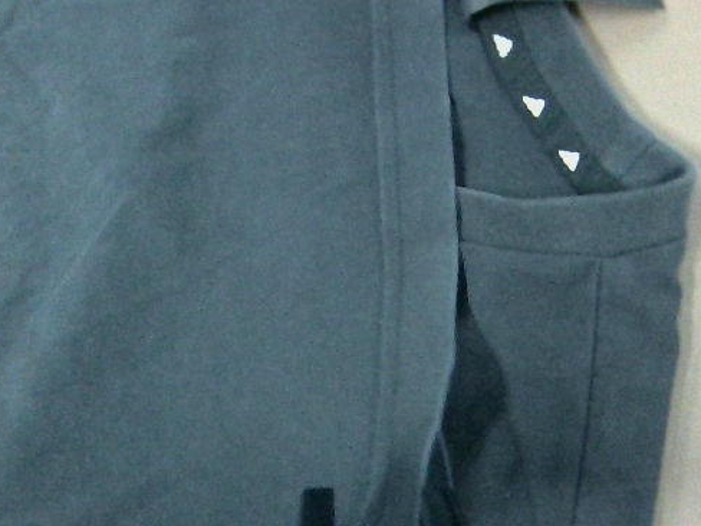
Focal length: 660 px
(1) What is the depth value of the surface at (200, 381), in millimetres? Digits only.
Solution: 202
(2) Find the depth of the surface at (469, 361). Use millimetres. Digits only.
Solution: 190
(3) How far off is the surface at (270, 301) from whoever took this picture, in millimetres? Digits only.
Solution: 207
